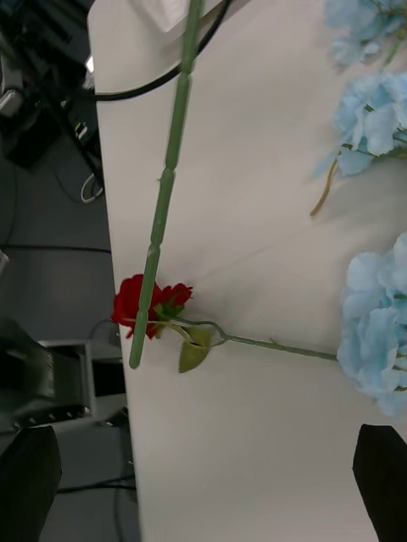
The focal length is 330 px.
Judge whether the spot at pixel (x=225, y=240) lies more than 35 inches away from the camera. No.
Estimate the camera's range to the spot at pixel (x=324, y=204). About 14.7 inches.
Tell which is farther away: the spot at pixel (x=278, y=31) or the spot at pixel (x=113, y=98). The spot at pixel (x=113, y=98).
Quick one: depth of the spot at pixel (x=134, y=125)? About 24.4 inches.
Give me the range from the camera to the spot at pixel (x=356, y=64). About 15.8 inches.
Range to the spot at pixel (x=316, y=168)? About 15.4 inches.
